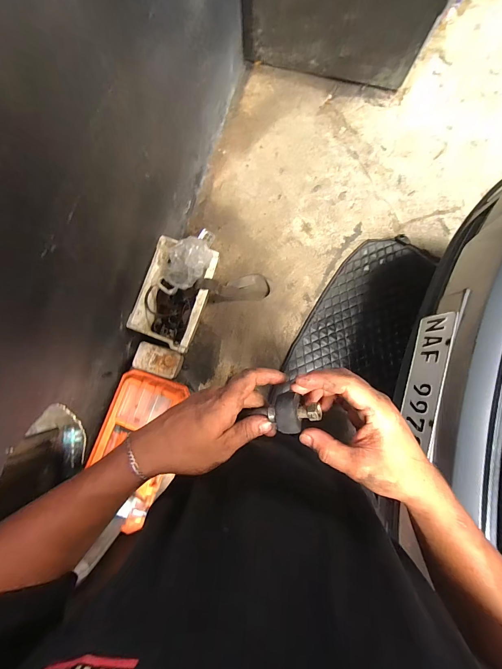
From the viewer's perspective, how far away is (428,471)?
0.862 ft

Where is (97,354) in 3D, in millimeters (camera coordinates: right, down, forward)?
(-533, 70, 1014)

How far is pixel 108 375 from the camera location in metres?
1.133

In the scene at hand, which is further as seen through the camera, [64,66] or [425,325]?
[425,325]

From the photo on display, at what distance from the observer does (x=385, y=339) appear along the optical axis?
140.8cm

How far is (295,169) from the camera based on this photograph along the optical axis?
155.3 centimetres

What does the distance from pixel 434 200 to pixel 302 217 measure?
2.277ft

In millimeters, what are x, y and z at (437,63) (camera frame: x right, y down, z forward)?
(1055, -1536, 1655)

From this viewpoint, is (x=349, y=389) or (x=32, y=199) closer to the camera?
(x=349, y=389)

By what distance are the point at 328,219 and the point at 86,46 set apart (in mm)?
1161

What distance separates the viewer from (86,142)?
670mm

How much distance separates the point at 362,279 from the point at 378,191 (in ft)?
1.627

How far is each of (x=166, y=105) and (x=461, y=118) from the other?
1.587 m

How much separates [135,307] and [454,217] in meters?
1.610

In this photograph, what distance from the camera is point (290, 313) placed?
4.686 feet

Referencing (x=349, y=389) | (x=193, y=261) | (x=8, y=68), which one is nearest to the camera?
(x=349, y=389)

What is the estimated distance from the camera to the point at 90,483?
10.69 inches

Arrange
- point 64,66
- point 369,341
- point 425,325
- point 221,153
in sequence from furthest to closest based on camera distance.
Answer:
1. point 221,153
2. point 369,341
3. point 425,325
4. point 64,66

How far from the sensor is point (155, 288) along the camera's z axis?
1.230m

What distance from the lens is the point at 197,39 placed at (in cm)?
104.1

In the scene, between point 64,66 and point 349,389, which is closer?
point 349,389

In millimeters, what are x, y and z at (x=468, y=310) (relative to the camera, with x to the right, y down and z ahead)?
(540, -60, 725)

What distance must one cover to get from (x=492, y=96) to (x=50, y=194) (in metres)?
2.196
